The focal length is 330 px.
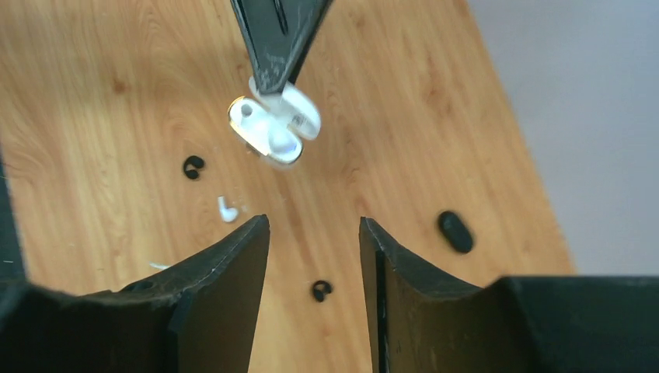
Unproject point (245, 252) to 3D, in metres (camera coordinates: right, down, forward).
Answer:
(-0.025, 0.022, 0.105)

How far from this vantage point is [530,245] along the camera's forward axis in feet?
1.751

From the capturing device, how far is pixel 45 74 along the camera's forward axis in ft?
1.169

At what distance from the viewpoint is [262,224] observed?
0.133m

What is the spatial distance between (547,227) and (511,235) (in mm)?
84

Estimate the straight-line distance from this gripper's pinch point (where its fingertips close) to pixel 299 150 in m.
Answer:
0.069

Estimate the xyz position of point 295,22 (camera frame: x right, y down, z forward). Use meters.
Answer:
(-0.017, -0.090, 0.185)

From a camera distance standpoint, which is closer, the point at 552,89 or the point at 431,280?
the point at 431,280

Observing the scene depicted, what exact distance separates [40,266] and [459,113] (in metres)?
0.578

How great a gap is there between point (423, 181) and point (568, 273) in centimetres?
30.4

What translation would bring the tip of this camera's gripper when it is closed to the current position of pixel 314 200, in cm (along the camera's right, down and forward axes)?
(-0.9, 0.3, 27.8)

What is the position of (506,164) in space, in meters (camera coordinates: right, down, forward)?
(0.302, -0.034, 0.555)

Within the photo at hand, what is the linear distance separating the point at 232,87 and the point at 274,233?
193 millimetres

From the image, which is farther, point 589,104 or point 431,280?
point 589,104

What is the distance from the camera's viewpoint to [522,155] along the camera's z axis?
1.876 feet

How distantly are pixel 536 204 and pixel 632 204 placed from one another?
0.122 metres

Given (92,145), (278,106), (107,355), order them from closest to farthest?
1. (107,355)
2. (278,106)
3. (92,145)

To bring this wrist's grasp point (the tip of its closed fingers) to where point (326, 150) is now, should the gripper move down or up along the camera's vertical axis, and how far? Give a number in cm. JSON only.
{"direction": "up", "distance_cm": 6.4}

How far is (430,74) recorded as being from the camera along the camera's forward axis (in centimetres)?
54.3

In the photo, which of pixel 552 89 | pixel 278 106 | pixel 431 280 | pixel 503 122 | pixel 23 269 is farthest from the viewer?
pixel 503 122

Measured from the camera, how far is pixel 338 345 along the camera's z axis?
0.397 metres

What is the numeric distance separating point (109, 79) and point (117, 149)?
0.084 m

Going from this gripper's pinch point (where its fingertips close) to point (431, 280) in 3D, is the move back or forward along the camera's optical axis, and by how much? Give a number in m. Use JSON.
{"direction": "back", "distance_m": 0.073}

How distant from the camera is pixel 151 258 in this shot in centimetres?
35.2

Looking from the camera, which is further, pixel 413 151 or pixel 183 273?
pixel 413 151

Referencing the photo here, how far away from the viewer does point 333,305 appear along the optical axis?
15.99 inches

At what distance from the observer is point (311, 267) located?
16.02 inches
